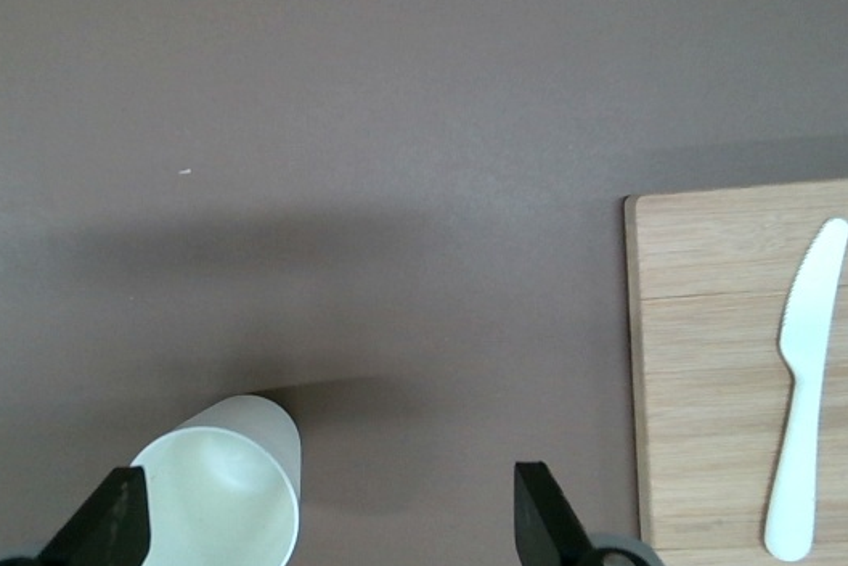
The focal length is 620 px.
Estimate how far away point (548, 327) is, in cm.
32.7
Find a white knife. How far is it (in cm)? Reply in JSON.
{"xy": [805, 383], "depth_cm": 30.5}
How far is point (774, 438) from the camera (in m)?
0.310
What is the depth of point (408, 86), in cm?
32.3
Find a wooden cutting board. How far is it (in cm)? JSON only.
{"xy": [728, 373], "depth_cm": 30.8}
